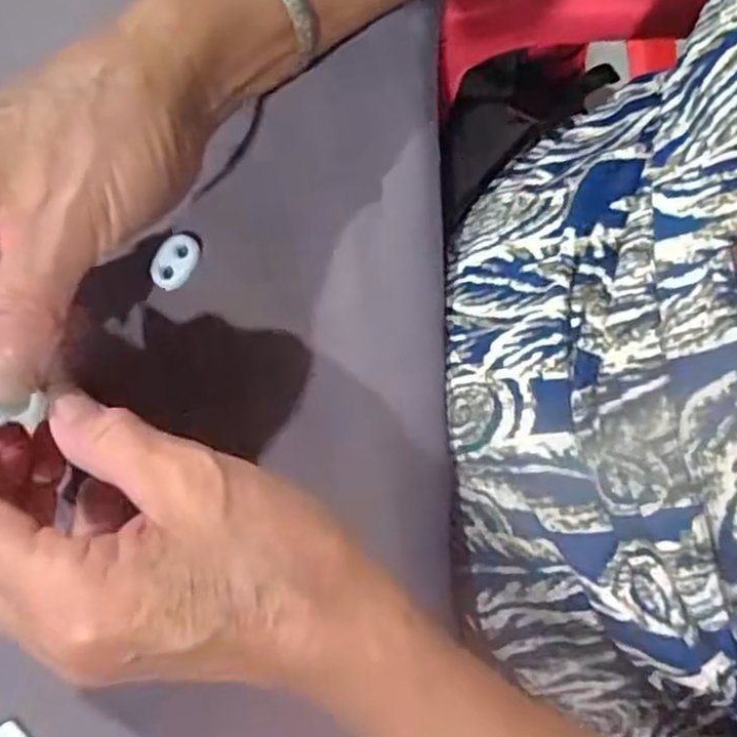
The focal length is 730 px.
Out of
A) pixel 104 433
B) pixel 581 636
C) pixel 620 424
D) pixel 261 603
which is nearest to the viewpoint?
pixel 261 603

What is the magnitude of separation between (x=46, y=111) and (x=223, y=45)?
65 millimetres

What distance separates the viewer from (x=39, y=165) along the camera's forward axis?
19.8cm

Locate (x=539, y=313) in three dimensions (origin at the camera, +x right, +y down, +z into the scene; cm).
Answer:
(6.4, -2.1, 27.9)

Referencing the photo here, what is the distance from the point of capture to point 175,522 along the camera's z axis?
192 mm

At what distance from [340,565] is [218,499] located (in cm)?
3.8

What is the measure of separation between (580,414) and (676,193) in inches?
3.09

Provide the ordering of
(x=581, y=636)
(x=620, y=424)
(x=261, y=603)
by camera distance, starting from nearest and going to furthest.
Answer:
(x=261, y=603) < (x=620, y=424) < (x=581, y=636)

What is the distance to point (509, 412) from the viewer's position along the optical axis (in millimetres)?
284

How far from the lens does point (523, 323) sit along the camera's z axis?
0.28 meters

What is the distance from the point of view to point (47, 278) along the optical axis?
204 millimetres

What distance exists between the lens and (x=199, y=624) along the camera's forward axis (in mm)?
183

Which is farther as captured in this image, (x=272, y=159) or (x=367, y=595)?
(x=272, y=159)

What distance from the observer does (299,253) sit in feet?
0.99

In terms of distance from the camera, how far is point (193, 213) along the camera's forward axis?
294 mm

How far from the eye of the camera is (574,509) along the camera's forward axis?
0.27 meters

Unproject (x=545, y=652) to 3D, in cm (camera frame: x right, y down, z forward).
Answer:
(7.2, 11.6, 30.2)

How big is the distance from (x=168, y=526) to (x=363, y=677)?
0.07m

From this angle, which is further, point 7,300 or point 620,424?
point 620,424

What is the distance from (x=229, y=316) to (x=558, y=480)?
140 millimetres

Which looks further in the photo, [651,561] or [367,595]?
[651,561]

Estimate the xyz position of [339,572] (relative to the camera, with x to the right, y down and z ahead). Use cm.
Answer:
(-0.8, 5.5, 19.7)

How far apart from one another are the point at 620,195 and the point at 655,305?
0.05 meters
